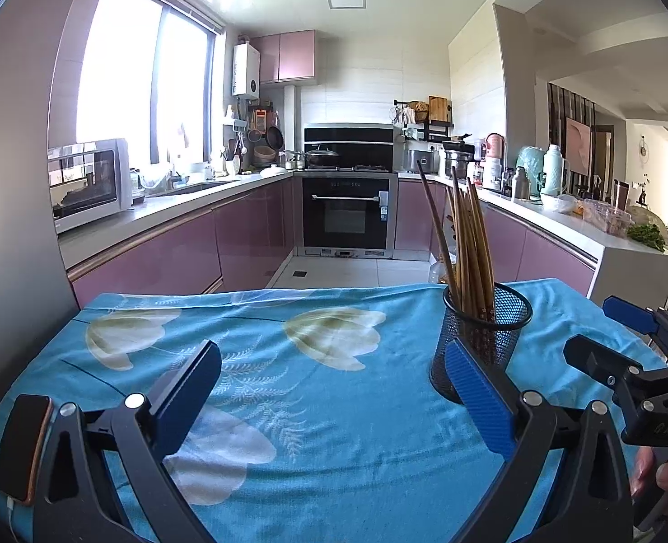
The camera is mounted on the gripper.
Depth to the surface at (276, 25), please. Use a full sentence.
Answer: The surface at (276, 25) has a depth from the camera of 182 centimetres.
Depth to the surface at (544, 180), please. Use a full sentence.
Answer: The surface at (544, 180) has a depth from the camera of 115 centimetres.
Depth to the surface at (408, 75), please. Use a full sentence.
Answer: The surface at (408, 75) has a depth from the camera of 230 centimetres.
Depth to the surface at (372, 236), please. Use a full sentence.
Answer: The surface at (372, 236) has a depth from the camera of 249 centimetres.
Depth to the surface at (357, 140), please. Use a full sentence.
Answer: The surface at (357, 140) has a depth from the camera of 255 centimetres.
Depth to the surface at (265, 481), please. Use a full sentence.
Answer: The surface at (265, 481) has a depth from the camera of 16 centimetres.
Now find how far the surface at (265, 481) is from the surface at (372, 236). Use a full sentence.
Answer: The 3D distance between the surface at (372, 236) and the surface at (265, 481) comes to 241 centimetres.
